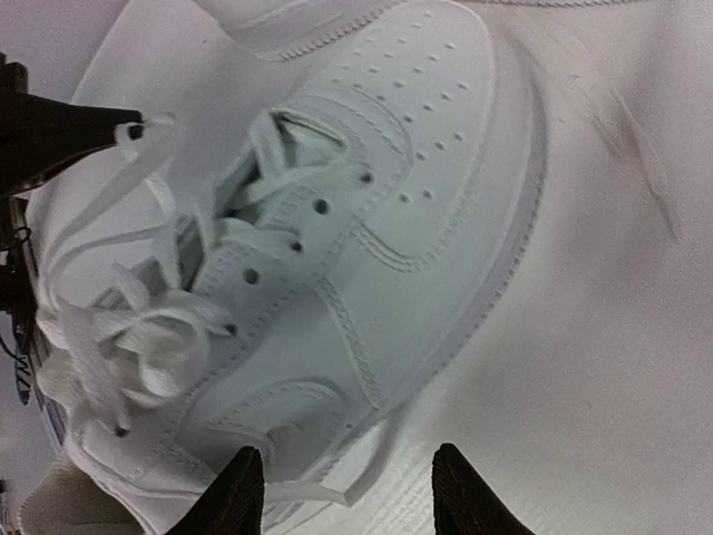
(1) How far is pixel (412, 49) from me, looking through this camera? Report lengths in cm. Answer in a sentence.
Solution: It's 11 cm away.
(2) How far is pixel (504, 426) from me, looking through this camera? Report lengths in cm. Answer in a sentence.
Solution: It's 13 cm away.
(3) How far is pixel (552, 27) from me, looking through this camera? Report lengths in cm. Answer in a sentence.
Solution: It's 14 cm away.
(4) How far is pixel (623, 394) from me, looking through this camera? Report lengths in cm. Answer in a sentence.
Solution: It's 11 cm away.
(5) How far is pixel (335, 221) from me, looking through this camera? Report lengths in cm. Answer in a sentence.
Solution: It's 10 cm away.
